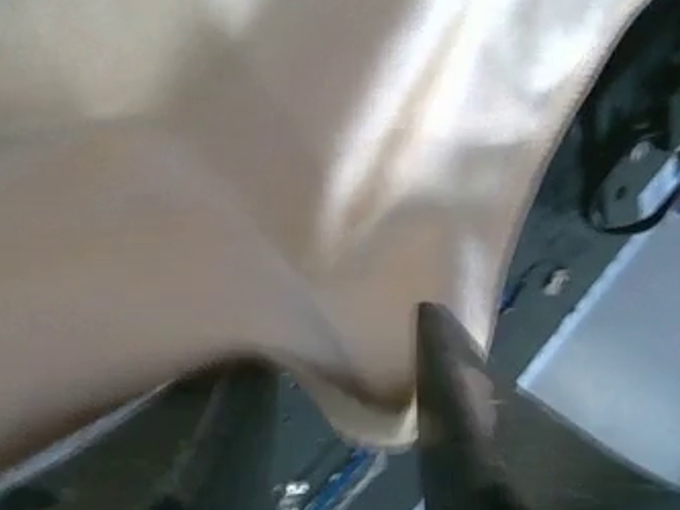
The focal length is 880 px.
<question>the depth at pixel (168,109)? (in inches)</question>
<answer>roughly 6.7in</answer>
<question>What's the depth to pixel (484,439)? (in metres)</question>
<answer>roughly 0.088m</answer>
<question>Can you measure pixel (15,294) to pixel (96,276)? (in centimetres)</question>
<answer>roughly 1.4cm</answer>
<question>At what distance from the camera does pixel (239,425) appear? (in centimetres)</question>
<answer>roughly 9.9cm</answer>
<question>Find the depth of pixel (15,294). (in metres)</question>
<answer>roughly 0.157m</answer>
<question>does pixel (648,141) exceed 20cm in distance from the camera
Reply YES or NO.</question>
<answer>YES</answer>
